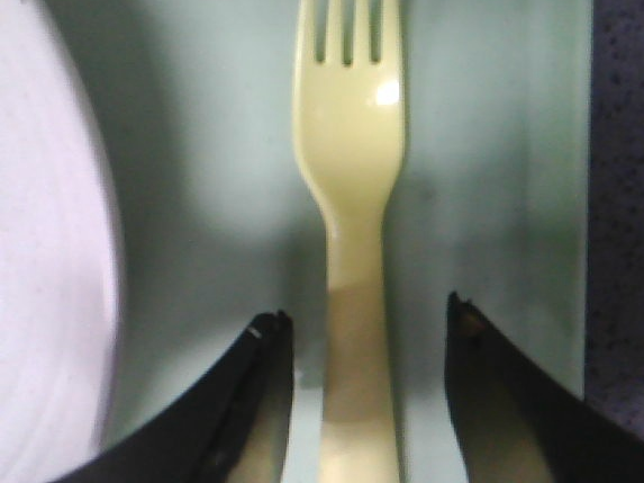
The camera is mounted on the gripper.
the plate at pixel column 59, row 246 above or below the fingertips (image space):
above
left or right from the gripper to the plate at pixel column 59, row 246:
left
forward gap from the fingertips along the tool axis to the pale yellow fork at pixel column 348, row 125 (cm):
2.4
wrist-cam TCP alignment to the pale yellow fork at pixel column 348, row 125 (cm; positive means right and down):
-0.5, -4.3
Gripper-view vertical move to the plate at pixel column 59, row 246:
up
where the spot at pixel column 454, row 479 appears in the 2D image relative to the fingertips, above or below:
below
